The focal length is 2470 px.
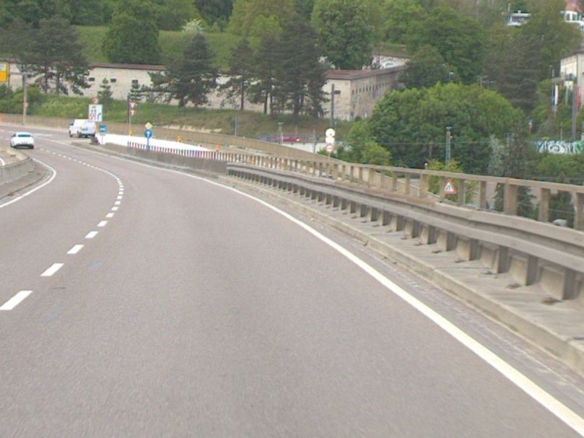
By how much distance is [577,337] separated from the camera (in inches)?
682

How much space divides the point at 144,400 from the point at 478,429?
2.34 m

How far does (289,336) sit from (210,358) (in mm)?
1809

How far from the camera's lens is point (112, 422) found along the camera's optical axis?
13263 mm

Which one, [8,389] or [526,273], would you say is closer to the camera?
[8,389]

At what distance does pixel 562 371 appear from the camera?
54.1 ft

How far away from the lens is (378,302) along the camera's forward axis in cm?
2335

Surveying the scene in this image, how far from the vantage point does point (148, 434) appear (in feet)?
41.9

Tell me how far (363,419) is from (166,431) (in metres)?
1.25

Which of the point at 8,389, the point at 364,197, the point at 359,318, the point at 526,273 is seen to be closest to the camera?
the point at 8,389

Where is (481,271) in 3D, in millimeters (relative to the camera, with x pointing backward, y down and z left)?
(-25829, 542, -1975)

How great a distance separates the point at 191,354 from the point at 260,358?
0.55m

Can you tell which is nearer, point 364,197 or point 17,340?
point 17,340

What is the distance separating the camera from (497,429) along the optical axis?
43.5 feet

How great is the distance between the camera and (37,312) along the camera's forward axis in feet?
70.0

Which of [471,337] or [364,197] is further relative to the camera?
[364,197]

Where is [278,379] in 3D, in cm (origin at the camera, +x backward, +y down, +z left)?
(-1578, 101, 9)

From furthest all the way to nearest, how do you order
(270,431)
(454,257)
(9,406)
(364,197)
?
1. (364,197)
2. (454,257)
3. (9,406)
4. (270,431)

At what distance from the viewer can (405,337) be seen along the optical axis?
1924 cm

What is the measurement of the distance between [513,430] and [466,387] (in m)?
2.32

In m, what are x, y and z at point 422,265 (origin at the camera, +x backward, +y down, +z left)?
(-29.90, 0.56, -1.58)

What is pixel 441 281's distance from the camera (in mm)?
26706

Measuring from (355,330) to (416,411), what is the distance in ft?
19.7
